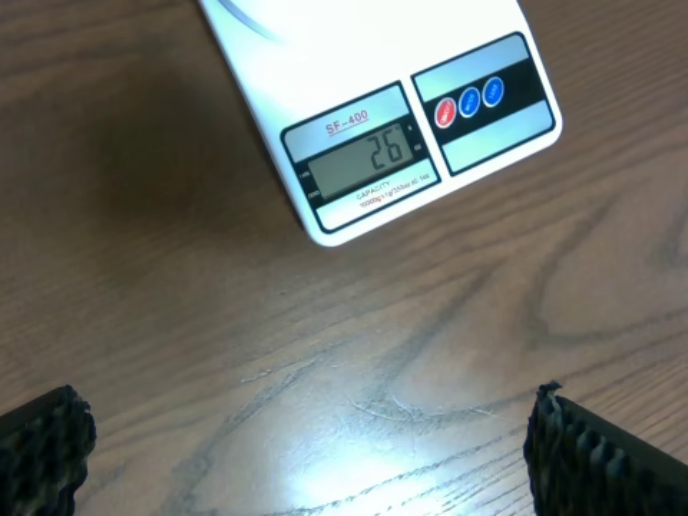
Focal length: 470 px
Operator: Shift the hand to face the display at (374, 155): how much over and up or down?
Robot: About 3.1 cm right and 1.6 cm up.
Operator: How far should the fingers shift up or down, in the wrist frame, to be in line with the scale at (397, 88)?
Robot: 4.6 cm up relative to the gripper axis.
Operator: What is the remaining forward travel for the fingers to reach the scale?
Robot: It's 17.6 cm.
